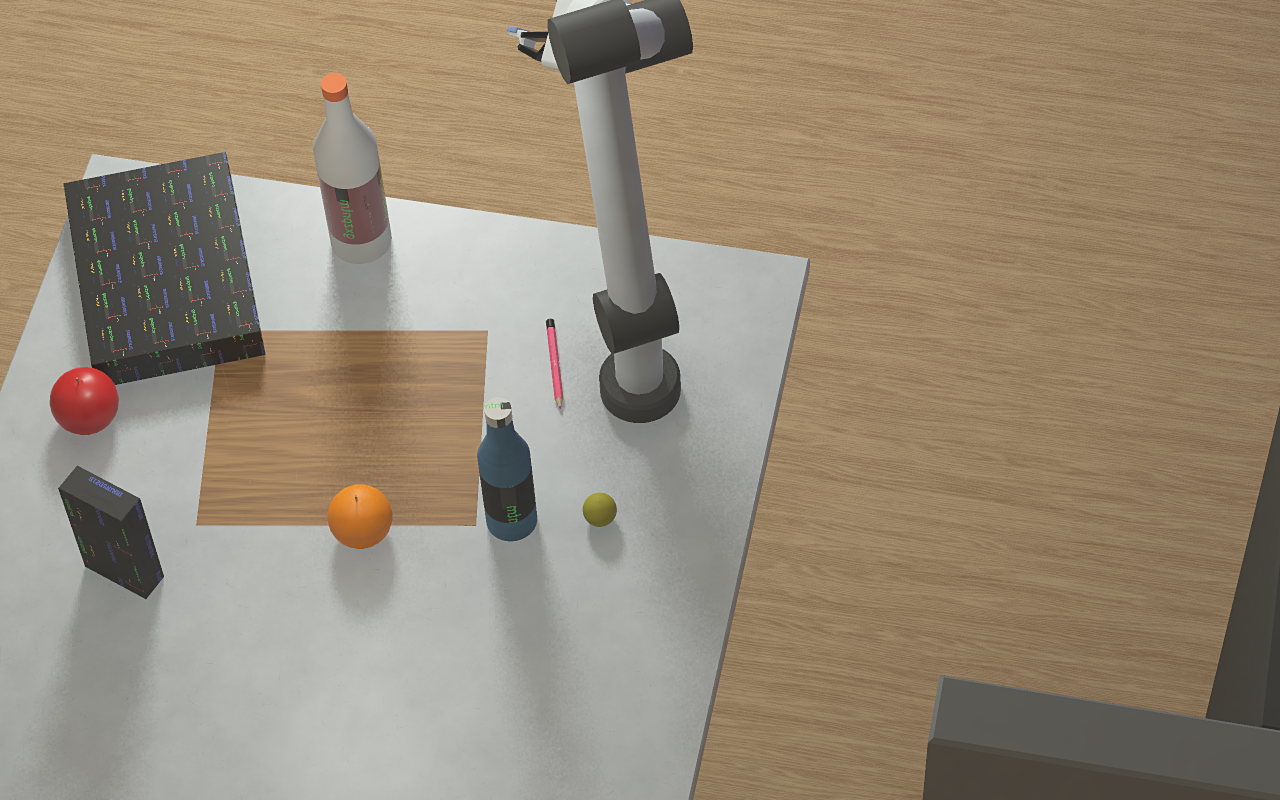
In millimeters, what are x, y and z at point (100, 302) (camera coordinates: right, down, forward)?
(-651, -118, 3804)

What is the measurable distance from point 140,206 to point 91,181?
0.251 ft

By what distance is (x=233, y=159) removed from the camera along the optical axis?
4815 millimetres

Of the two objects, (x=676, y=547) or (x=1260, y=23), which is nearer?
(x=676, y=547)

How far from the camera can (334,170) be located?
147.06 inches

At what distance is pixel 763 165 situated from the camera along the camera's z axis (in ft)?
15.664

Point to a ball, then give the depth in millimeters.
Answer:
(599, 509), 3630 millimeters

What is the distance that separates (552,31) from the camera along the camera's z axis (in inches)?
132.33

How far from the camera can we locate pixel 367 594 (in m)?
3.619

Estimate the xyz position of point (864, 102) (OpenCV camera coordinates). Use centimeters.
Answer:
(34.5, -45.7, 483.7)

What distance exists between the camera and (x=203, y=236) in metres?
3.855

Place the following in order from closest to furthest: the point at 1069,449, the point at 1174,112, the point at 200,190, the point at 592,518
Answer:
the point at 592,518 < the point at 200,190 < the point at 1069,449 < the point at 1174,112

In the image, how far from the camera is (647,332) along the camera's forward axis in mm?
3609

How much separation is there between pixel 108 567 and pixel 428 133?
1388mm

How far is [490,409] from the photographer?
3.478 metres

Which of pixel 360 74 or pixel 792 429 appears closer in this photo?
pixel 792 429

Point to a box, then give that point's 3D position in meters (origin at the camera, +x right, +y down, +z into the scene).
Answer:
[163, 269], at (-0.579, -0.159, 3.829)

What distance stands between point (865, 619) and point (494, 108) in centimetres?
106.3

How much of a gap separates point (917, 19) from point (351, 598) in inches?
67.97
